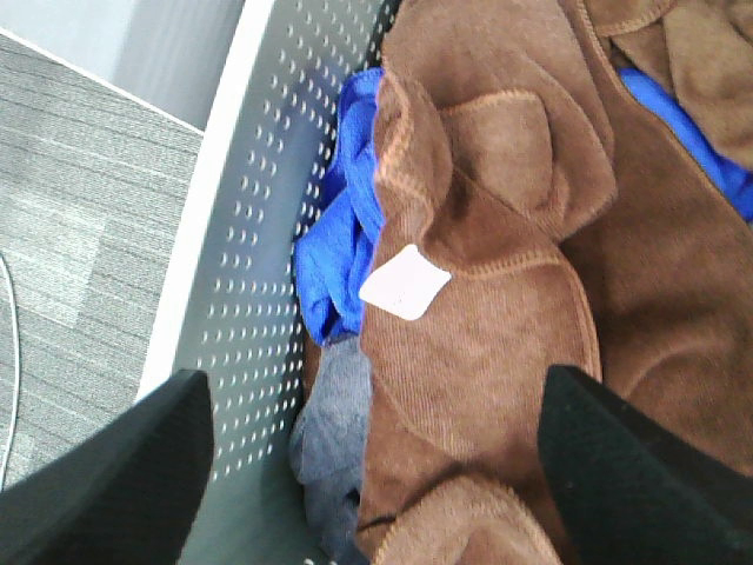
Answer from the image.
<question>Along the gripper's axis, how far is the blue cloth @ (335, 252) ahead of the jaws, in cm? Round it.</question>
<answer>Approximately 16 cm.</answer>
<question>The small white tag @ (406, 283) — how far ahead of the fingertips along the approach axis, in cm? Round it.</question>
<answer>Approximately 11 cm.</answer>
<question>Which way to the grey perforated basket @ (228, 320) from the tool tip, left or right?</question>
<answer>Left.</answer>
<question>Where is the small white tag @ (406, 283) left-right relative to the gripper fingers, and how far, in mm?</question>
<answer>14 mm to the right.</answer>
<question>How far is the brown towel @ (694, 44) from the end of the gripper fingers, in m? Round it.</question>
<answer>Approximately 0.23 m.</answer>
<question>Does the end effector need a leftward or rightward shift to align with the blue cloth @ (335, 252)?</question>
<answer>Left.</answer>
